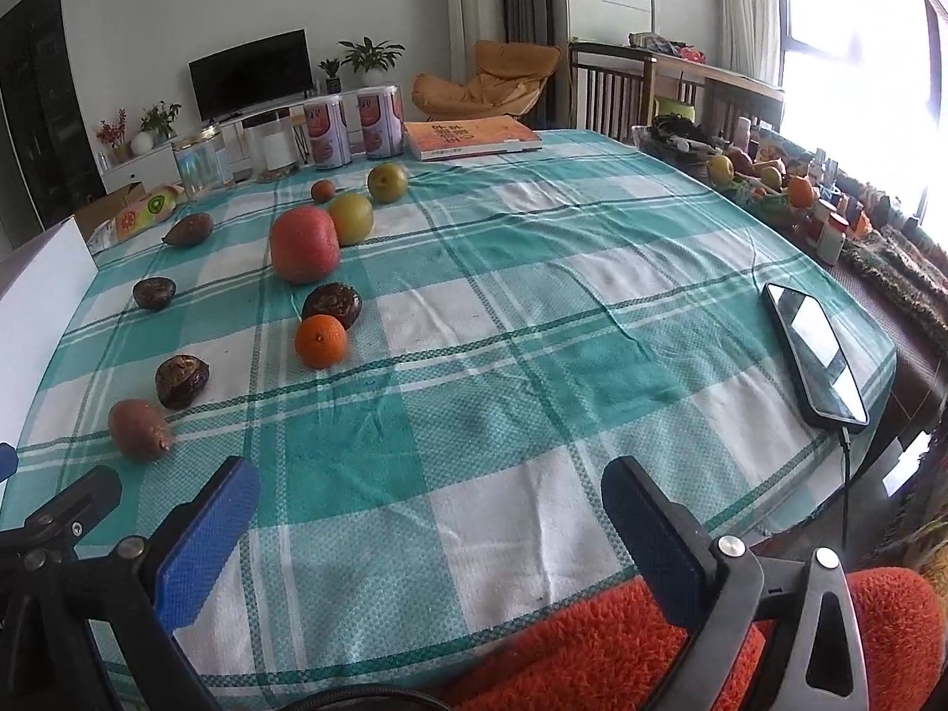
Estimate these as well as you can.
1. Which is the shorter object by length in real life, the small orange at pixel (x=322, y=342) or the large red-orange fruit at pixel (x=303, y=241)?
small orange
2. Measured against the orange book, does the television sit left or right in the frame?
left
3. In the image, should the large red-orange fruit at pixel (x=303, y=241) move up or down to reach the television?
up
